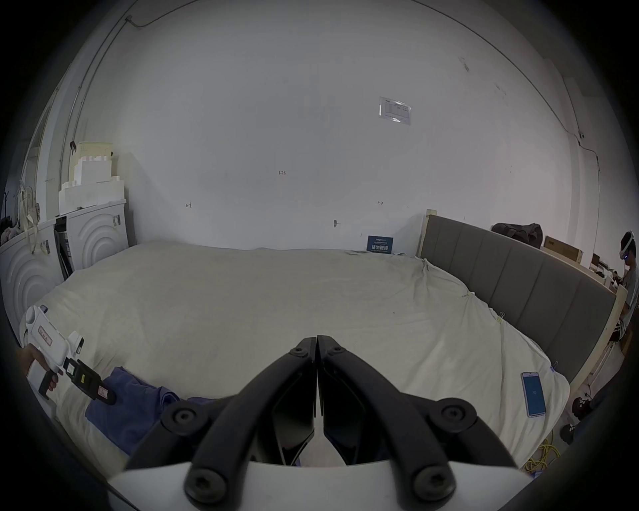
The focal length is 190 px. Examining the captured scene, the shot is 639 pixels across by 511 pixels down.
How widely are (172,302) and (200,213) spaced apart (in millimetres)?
786

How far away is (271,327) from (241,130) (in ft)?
3.652

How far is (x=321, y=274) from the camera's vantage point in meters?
0.811

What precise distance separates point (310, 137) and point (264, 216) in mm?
550

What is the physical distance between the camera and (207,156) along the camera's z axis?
3.143 ft

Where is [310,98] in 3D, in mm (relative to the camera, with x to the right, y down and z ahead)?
(-55, -953, 884)

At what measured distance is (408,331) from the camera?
0.482m

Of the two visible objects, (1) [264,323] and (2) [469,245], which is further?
(2) [469,245]

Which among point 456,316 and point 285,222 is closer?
point 456,316

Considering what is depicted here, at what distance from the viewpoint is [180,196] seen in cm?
102.3

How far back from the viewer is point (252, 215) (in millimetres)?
1103

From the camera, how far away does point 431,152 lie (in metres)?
1.019

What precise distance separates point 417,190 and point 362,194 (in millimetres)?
391

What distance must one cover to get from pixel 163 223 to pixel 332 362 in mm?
1549

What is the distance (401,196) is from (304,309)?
3.186 feet

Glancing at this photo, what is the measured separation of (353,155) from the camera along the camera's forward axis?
3.351ft

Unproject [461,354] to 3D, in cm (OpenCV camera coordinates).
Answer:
(38.3, 26.6, 37.0)

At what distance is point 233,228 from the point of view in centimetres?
111.9

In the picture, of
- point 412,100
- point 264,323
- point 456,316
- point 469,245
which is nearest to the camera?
point 264,323

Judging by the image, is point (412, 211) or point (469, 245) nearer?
point (469, 245)

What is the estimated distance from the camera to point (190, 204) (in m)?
1.048

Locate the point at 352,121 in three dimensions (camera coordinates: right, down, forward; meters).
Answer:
(0.200, -0.811, 0.949)

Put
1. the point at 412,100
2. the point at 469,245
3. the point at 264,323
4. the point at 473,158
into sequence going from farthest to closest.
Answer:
the point at 473,158
the point at 412,100
the point at 469,245
the point at 264,323
